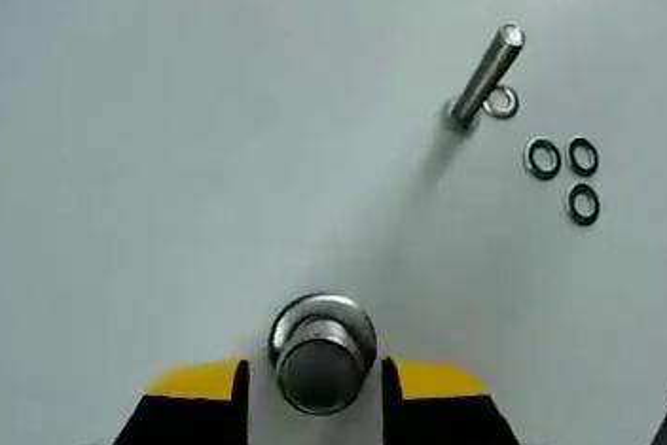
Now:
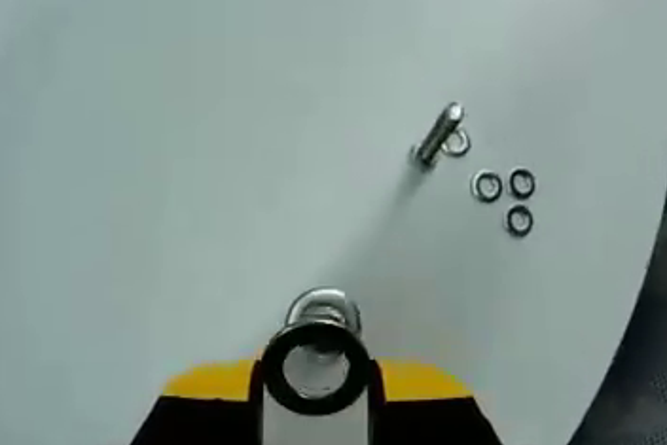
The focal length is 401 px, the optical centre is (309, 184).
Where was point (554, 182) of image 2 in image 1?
[615, 157]
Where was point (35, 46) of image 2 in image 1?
[10, 7]
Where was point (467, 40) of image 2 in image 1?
out of view
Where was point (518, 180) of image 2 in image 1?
[579, 152]
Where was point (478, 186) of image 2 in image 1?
[531, 157]
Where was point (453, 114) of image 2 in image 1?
[509, 39]
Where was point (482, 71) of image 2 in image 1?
[524, 21]
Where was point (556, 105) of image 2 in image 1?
[609, 65]
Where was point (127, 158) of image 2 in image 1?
[91, 119]
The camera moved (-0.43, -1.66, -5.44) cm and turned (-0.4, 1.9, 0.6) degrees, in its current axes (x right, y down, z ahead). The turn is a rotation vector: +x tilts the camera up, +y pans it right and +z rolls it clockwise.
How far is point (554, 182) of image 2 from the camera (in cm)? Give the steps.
Match in image 1: (615, 157)
Lens distortion: too large to triangulate
Depth ~ 21.9 cm
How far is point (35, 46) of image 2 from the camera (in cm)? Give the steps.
Match in image 1: (10, 7)
Lens distortion: too large to triangulate
Depth ~ 26.0 cm
